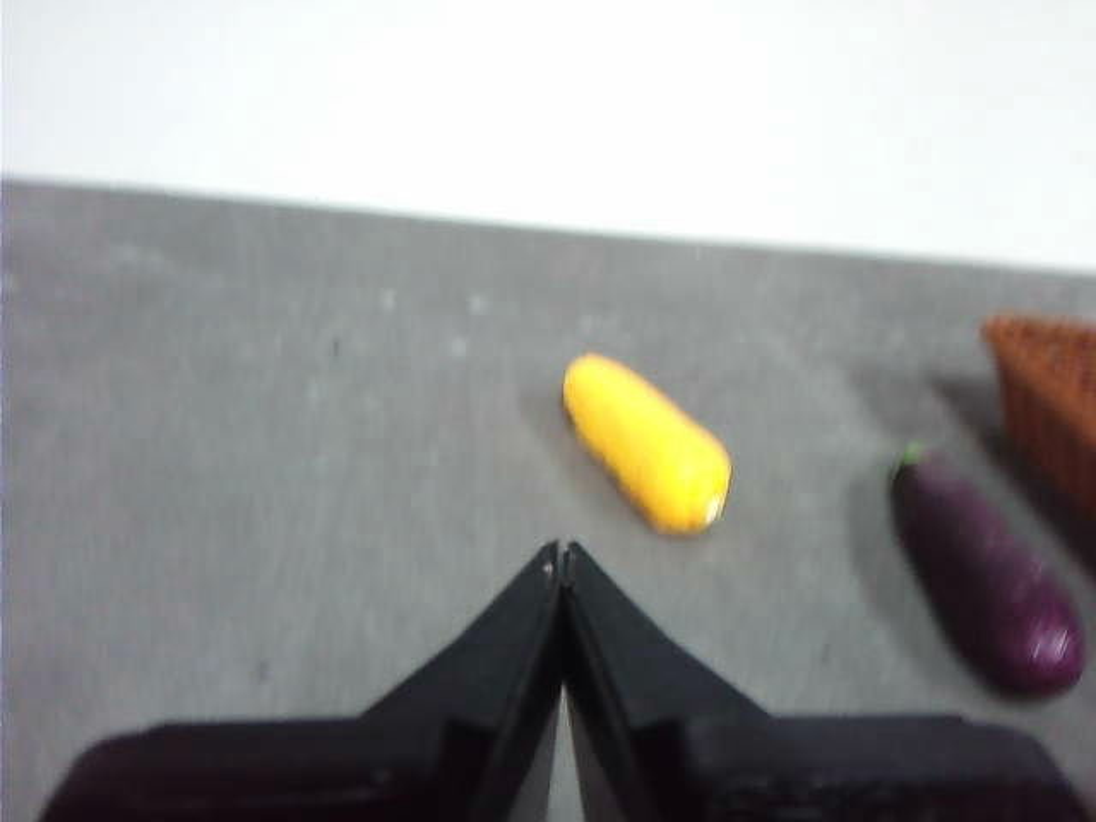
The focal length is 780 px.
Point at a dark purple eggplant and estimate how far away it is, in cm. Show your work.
Location: (988, 574)
Edges: (936, 619), (1023, 540)
Size in the image = √((1023 − 936)² + (619 − 540)²) = 118 px
Physical size ≈ 5.1 cm
Depth = focal length × physical size ÷ size in the image = 780 × 5.1 ÷ 118 = 33.7 cm
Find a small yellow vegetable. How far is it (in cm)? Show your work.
Location: (649, 442)
Edges: (609, 475), (678, 406)
Size in the image = √((678 − 609)² + (475 − 406)²) = 98 px
Physical size ≈ 5.1 cm
Depth = focal length × physical size ÷ size in the image = 780 × 5.1 ÷ 98 = 40.6 cm
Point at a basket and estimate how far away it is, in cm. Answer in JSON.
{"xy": [1048, 394], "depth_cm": 44.0}
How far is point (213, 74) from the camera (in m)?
0.646
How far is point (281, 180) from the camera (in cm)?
69.7
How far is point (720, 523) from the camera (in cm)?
38.8
